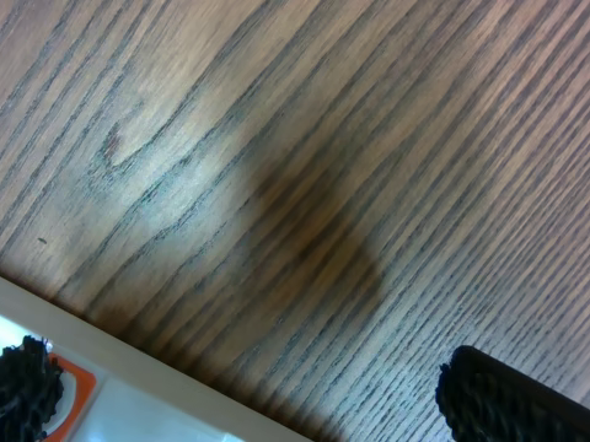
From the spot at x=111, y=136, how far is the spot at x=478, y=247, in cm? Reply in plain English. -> I'd say 11.4 centimetres.
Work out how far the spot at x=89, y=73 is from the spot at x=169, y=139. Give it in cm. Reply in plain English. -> Looks like 2.9 centimetres.
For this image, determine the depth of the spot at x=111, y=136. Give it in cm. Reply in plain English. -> The camera is 11.1 centimetres from the spot at x=111, y=136.
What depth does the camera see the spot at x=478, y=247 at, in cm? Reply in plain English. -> Roughly 12.5 centimetres from the viewpoint.
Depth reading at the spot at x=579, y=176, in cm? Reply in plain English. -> Somewhere near 12.6 centimetres.
